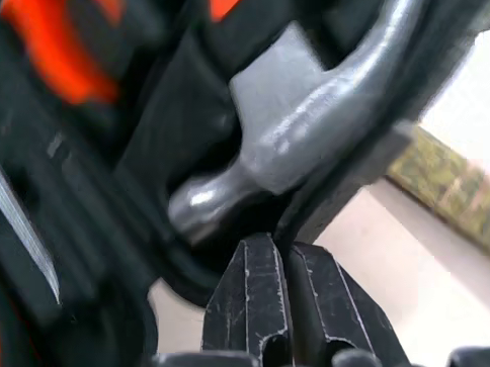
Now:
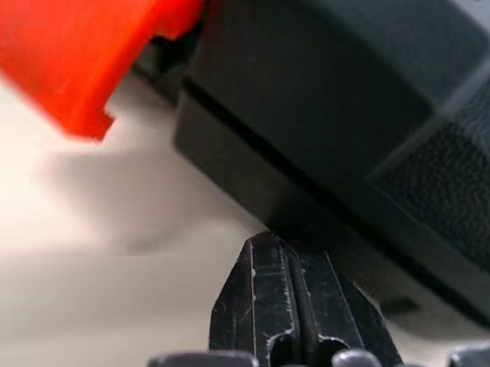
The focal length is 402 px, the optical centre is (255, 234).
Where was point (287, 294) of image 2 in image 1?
on the gripper
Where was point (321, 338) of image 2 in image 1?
on the gripper
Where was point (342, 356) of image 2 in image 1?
on the gripper
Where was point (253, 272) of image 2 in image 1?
on the gripper
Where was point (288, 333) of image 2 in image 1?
on the gripper
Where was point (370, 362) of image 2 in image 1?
on the gripper
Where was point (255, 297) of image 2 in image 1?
on the gripper
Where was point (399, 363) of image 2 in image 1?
on the gripper
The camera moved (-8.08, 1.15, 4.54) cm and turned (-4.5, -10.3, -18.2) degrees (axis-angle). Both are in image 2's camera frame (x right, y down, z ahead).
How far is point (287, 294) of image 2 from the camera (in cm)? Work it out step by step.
Match in image 1: it moves with the camera, so can't triangulate
Estimated depth: about 6.6 cm
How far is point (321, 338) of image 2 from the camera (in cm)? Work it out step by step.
Match in image 1: it moves with the camera, so can't triangulate
Estimated depth: about 5.9 cm
